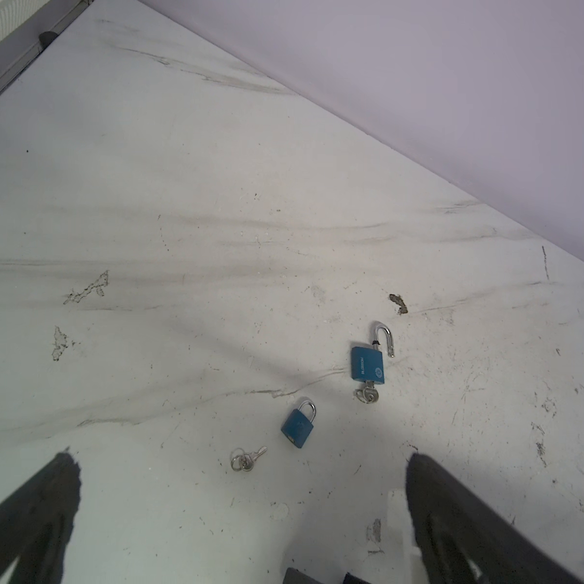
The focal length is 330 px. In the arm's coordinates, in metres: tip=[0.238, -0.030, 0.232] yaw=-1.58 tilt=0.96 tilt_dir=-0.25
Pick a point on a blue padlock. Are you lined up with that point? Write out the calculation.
Blue padlock: pixel (368, 363)
Going straight down, the gripper lands at: (161, 465)
Error right in the image ≈ 0.217 m
Error up in the image ≈ 0.092 m
Image right, in the arm's axes = (cos(yaw), sin(yaw)) = (cos(-1.58), sin(-1.58)) = (-0.009, -1.000)
Image up, in the arm's axes = (-sin(yaw), cos(yaw)) = (1.000, -0.009)
Move = error right × image right + error up × image up = 0.217 × (-0.009, -1.000) + 0.092 × (1.000, -0.009) = (0.090, -0.218) m
Goal = tip + move = (0.238, -0.030) + (0.090, -0.218) = (0.328, -0.248) m
Distance to move = √(0.090² + (-0.218)²) = 0.236 m
Lined up (within 0.02 m)? 0.236 ≥ 0.02, so no
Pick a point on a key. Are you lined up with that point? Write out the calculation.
Key: pixel (368, 395)
Going straight down, the gripper lands at: (161, 465)
Error right in the image ≈ 0.218 m
Error up in the image ≈ 0.061 m
Image right, in the arm's axes = (cos(yaw), sin(yaw)) = (cos(-1.58), sin(-1.58)) = (-0.009, -1.000)
Image up, in the arm's axes = (-sin(yaw), cos(yaw)) = (1.000, -0.009)
Move = error right × image right + error up × image up = 0.218 × (-0.009, -1.000) + 0.061 × (1.000, -0.009) = (0.059, -0.219) m
Goal = tip + move = (0.238, -0.030) + (0.059, -0.219) = (0.297, -0.249) m
Distance to move = √(0.059² + (-0.219)²) = 0.227 m
Lined up (within 0.02 m)? 0.227 ≥ 0.02, so no
